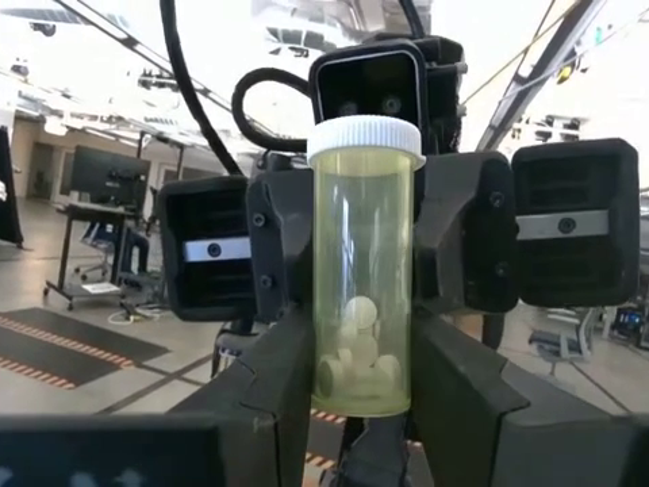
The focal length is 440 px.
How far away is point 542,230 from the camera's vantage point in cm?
16.9

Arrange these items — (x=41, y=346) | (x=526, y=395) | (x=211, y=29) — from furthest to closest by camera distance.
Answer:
(x=211, y=29) > (x=41, y=346) > (x=526, y=395)

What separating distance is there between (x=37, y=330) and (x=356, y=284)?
4.334 m

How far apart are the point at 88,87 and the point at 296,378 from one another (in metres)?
6.264

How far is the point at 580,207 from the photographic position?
16.8cm

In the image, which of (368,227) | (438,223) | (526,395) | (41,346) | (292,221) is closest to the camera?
(526,395)

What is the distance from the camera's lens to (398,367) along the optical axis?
0.308 ft

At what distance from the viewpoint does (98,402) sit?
274.2 centimetres

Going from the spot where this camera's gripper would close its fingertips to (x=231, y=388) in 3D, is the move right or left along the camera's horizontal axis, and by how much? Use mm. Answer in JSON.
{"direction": "left", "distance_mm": 22}

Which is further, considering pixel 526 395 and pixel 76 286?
pixel 76 286

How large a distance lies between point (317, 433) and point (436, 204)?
2644mm

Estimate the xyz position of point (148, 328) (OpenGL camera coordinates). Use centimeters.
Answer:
(-172.1, -82.5, -422.7)

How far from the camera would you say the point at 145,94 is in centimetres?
520.4

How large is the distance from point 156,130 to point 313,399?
596.4 centimetres

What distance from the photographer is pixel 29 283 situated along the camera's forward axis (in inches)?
187.44

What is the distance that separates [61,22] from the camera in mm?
4716

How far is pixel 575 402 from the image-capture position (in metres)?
0.062

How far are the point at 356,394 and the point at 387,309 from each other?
19 mm

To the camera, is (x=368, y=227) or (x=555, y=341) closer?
(x=368, y=227)

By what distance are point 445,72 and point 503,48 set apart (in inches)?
147.64

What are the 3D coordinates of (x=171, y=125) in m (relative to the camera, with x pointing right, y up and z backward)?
(-1.904, 1.466, -5.408)

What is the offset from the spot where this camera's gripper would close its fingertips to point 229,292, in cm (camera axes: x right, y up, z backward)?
(-5.2, -0.2, -9.1)

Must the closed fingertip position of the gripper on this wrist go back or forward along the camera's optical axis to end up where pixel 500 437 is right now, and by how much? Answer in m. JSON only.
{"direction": "back", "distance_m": 0.052}

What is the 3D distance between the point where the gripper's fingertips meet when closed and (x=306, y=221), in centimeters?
5.9

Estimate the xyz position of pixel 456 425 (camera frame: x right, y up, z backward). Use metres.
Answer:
(0.022, -0.030, -0.072)

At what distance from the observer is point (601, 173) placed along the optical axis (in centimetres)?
16.3

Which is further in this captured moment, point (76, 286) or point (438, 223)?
point (76, 286)
